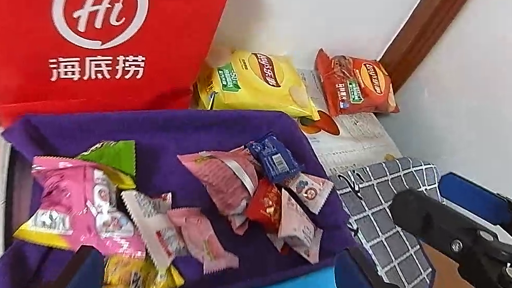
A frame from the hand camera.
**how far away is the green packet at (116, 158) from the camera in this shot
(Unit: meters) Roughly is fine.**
0.27m.

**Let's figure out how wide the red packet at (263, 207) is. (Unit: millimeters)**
I'd estimate 33mm.

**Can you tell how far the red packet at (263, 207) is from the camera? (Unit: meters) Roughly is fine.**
The depth is 0.31m.

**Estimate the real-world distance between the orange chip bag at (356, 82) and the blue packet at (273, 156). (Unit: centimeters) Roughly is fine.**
Straight line: 29cm.

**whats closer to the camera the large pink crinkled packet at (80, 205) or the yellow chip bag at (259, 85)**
The large pink crinkled packet is the nearer one.

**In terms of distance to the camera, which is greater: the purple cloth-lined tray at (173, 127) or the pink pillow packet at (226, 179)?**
That's the purple cloth-lined tray.

